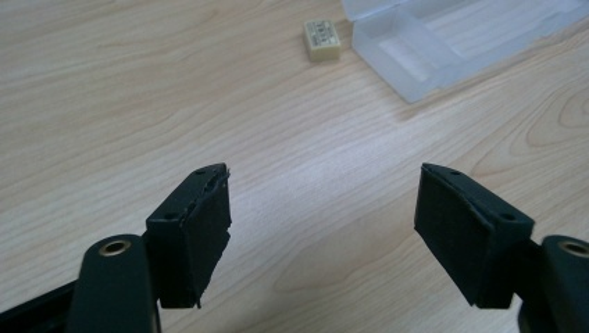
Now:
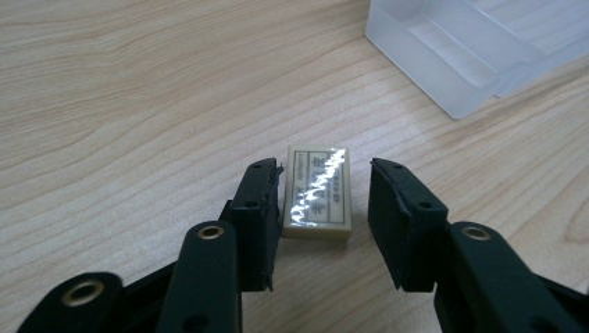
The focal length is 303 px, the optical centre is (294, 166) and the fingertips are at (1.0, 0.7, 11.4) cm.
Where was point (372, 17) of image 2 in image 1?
[355, 35]
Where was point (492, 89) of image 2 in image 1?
[432, 83]
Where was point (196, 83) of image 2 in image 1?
[236, 82]
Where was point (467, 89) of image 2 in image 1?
[415, 83]
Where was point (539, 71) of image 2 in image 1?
[467, 70]
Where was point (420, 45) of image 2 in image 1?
[384, 54]
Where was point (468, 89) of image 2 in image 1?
[415, 83]
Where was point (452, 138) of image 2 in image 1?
[406, 115]
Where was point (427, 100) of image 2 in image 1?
[391, 91]
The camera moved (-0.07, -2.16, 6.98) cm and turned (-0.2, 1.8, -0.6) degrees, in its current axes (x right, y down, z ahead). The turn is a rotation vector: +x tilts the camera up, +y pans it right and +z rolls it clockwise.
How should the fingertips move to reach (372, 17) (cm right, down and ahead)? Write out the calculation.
Match in image 1: (355, 35)
Lens distortion: small
With the camera's turn undone = (355, 35) rotated by (0.2, -1.8, 0.6) degrees = (347, 35)
Parallax in x = 347 - 372 = -25 px
Pixels from centre = 347 - 294 = 53 px
Depth = (focal length * move right - pixels from centre * move ahead) / parallax = (303 * (-0.07) - 53 * 6.98) / (-25) = (-21.21 - 369.94) / (-25) = -391.15 / (-25) = 15.6 cm
Right of the camera: about 4.1 cm
Down from the camera: about -7.8 cm
From the fingertips = (right, down, depth) - fingertips = (4.1, -7.8, 15.6) - (1.0, 0.7, 11.4) = (3.1, -8.5, 4.2) cm
If I closed now, would that point be between the fingertips? no
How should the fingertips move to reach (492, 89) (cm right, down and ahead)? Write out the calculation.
Match in image 1: (432, 83)
Lens distortion: small
With the camera's turn undone = (432, 83) rotated by (0.2, -1.8, 0.6) degrees = (422, 84)
Parallax in x = 422 - 492 = -70 px
Pixels from centre = 422 - 294 = 128 px
Depth = (focal length * move right - pixels from centre * move ahead) / parallax = (303 * (-0.07) - 128 * 6.98) / (-70) = (-21.21 - 893.44) / (-70) = -914.65 / (-70) = 13.1 cm
Right of the camera: about 8.7 cm
Down from the camera: about -3.4 cm
From the fingertips = (right, down, depth) - fingertips = (8.7, -3.4, 13.1) - (1.0, 0.7, 11.4) = (7.7, -4.1, 1.7) cm
If I closed now, would that point be between the fingertips? no
